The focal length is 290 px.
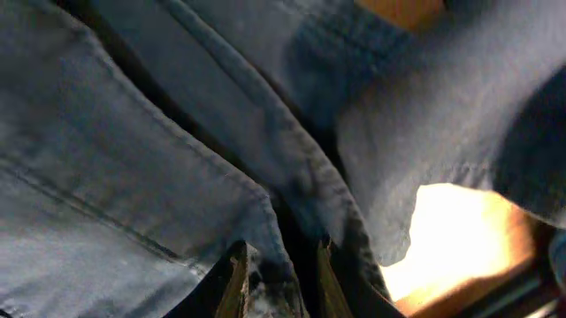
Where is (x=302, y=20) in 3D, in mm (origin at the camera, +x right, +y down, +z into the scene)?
(8, -48, 101)

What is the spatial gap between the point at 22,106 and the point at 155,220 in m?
0.059

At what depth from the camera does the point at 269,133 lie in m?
0.111

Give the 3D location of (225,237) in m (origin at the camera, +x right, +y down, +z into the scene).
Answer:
(-0.023, 0.033, 0.120)

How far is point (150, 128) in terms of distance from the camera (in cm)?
10.4

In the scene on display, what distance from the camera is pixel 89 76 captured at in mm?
95

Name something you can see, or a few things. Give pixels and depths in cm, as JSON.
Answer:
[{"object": "navy fabric", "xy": [275, 238], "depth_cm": 11.4}]

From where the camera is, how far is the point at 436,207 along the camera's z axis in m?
0.145

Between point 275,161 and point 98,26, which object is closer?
point 98,26

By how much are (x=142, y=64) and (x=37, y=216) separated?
0.228 feet

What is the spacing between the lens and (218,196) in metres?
0.116

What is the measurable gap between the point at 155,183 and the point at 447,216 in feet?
0.466

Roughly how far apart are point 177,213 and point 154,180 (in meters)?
0.016

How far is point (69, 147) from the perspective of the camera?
0.334 feet

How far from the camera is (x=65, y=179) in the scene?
0.342ft

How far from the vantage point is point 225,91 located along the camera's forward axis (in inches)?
4.10

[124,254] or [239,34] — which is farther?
[124,254]
